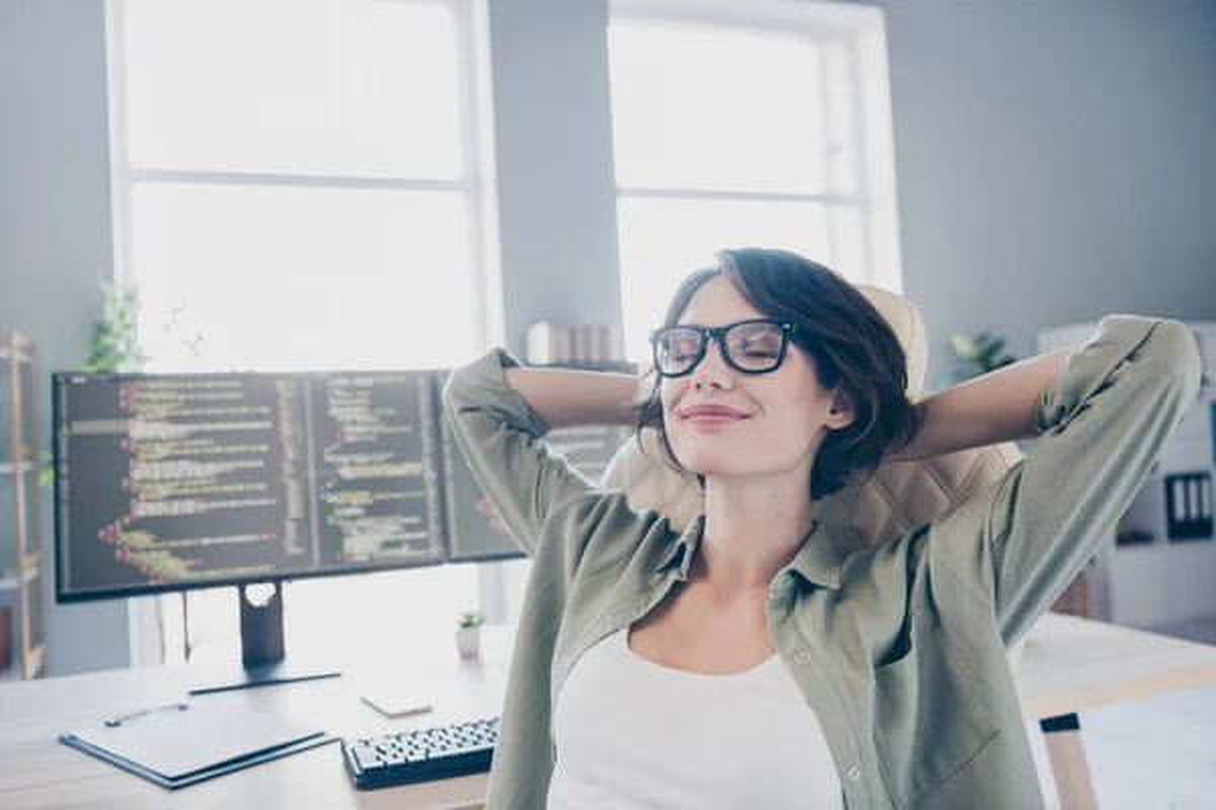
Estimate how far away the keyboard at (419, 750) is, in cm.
111.2
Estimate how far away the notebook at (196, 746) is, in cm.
121.5
